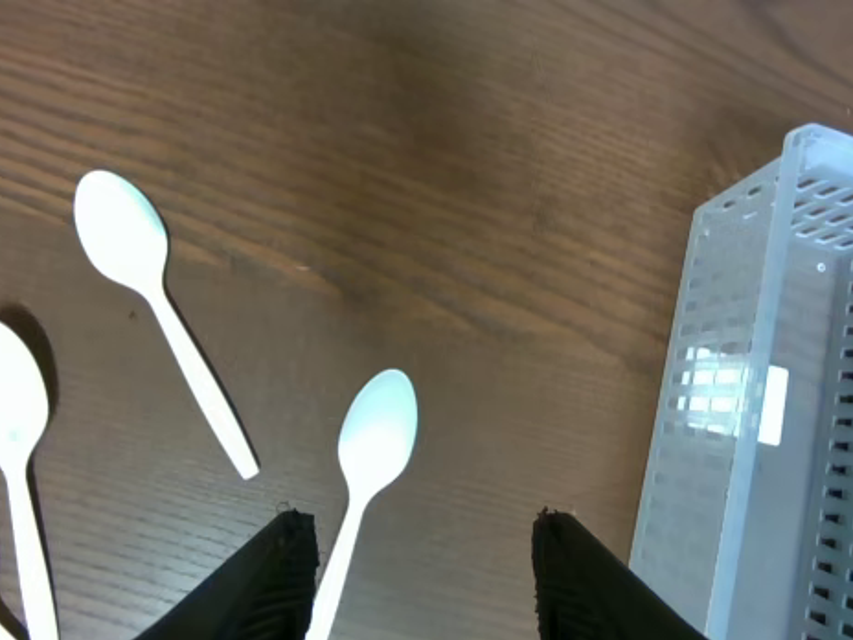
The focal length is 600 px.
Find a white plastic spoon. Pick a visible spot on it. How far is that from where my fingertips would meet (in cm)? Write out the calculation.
Where the fingertips would meet: pixel (412, 543), depth ~ 9.5 cm
White plastic spoon: pixel (116, 221), depth ~ 29.1 cm
Ahead = object depth - fingertip depth = 29.1 - 9.5 = 19.6 cm
Right of the fingertips ~ -14.7 cm
Down from the fingertips ~ -8.8 cm
Distance = sqrt(ahead**2 + right**2 + down**2) = sqrt(19.6**2 + (-14.7)**2 + (-8.8)**2) = 26.0 cm
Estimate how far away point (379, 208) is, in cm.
31.9
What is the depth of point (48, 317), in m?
0.285
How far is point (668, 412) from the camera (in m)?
0.325
